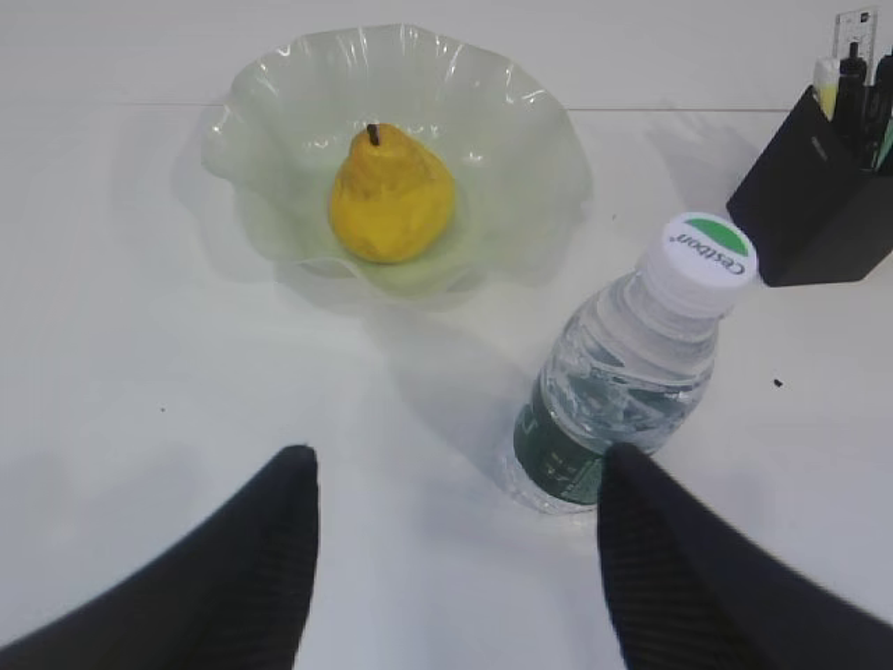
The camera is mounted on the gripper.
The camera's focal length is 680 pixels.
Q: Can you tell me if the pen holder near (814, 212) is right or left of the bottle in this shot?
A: right
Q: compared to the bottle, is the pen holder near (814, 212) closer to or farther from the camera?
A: farther
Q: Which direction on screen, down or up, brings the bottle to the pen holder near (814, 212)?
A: up
